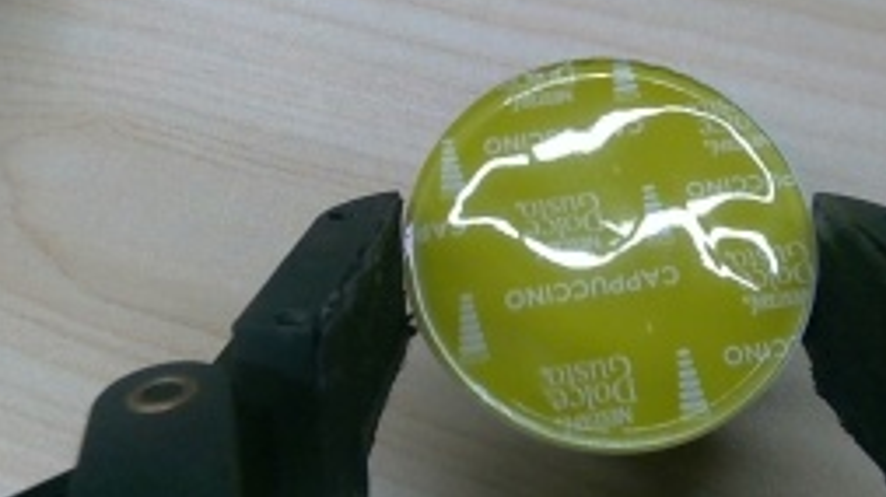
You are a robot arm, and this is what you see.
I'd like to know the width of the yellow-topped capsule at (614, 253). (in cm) 4.5
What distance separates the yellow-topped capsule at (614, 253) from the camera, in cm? 8.3
